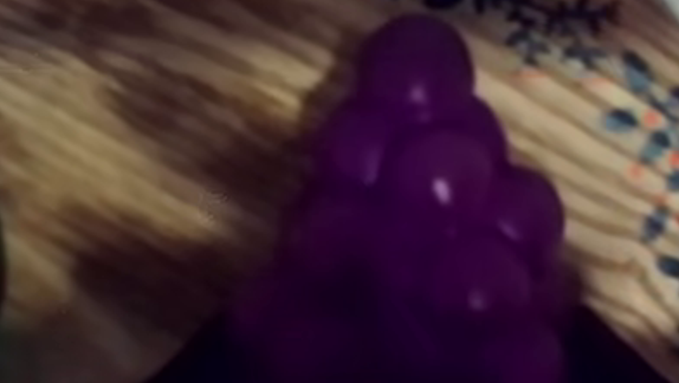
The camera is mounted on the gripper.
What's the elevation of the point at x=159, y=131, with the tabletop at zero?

Measured up from the tabletop, the point at x=159, y=131 is at 0.0 centimetres.

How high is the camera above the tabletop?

The lens's height over the tabletop is 13.2 centimetres.

